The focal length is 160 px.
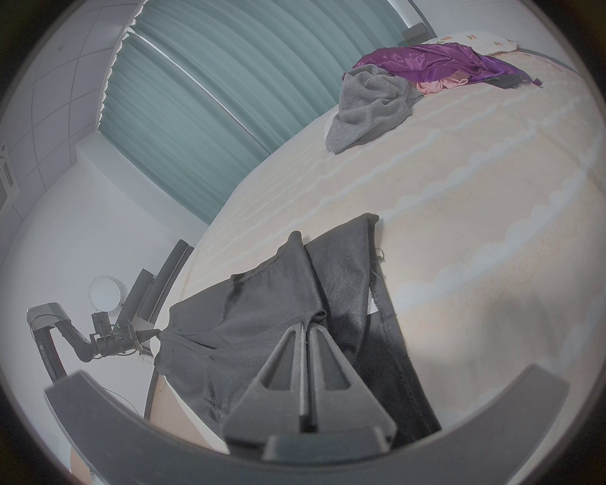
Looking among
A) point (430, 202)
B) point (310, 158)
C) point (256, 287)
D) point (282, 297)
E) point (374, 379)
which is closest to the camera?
point (374, 379)

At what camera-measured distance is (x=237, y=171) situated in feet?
5.522

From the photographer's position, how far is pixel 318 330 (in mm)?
87

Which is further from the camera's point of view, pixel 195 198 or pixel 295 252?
pixel 195 198

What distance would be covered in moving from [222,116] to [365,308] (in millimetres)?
1868

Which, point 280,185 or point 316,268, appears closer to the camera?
point 316,268

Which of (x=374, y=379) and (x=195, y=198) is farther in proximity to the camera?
(x=195, y=198)

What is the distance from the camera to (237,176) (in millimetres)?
1730

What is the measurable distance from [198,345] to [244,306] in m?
0.109

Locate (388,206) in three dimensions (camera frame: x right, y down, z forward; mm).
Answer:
(82, -35, 143)

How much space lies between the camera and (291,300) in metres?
0.141

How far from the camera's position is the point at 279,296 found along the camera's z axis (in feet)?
0.504

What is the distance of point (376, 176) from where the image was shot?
17.9cm

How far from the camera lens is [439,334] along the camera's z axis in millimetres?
67

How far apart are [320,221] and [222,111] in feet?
5.718

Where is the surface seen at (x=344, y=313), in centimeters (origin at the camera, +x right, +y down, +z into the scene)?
(2.8, 4.8, 10.5)

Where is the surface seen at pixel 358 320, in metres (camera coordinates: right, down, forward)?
(0.036, 0.049, 0.096)

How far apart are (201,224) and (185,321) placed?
2516 mm

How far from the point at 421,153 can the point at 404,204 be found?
81mm

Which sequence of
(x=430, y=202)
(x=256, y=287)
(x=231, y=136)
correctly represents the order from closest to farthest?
(x=430, y=202)
(x=256, y=287)
(x=231, y=136)

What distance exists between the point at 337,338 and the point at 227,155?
1954 millimetres

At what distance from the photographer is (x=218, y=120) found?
4.111 ft

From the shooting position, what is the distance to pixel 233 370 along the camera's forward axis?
0.124 m
